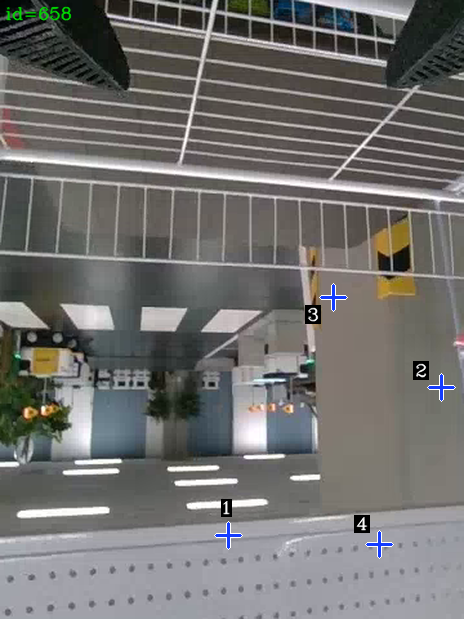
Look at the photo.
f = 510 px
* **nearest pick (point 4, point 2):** point 4
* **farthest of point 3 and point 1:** point 3
